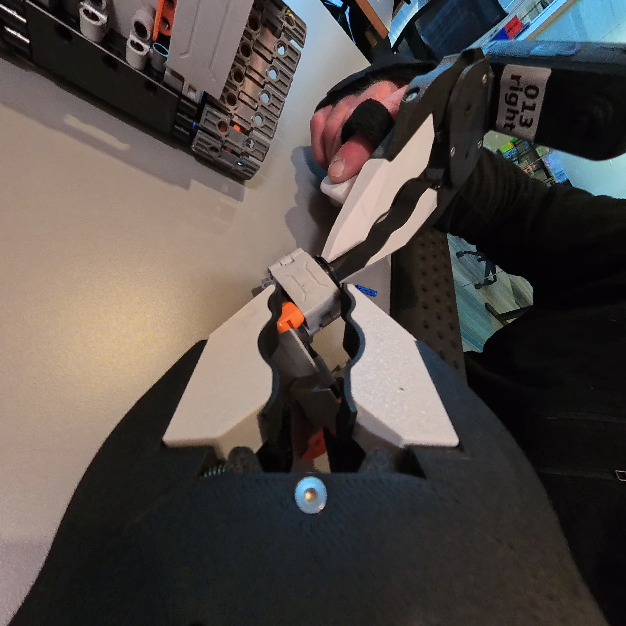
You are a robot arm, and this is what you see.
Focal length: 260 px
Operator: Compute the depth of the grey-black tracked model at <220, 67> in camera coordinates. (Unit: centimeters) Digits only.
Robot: 11.9
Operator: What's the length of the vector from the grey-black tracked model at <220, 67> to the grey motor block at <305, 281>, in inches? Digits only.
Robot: 4.1
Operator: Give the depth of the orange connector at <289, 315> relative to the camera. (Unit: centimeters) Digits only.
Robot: 13.4
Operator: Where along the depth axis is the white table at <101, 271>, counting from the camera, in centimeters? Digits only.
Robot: 11.9
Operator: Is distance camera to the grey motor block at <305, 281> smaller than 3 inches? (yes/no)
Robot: no
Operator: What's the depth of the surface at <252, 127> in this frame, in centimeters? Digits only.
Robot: 15.0
